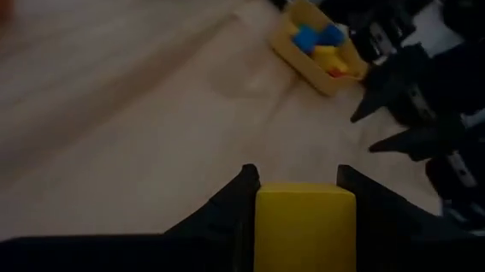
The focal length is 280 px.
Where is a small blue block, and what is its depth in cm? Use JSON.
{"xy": [331, 35], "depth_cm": 43.9}
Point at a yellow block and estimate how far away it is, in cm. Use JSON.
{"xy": [304, 211], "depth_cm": 8.3}
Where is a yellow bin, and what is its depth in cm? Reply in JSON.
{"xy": [301, 13], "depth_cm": 45.7}
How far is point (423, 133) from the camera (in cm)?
22.9
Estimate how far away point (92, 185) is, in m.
0.207
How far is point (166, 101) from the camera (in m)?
0.279
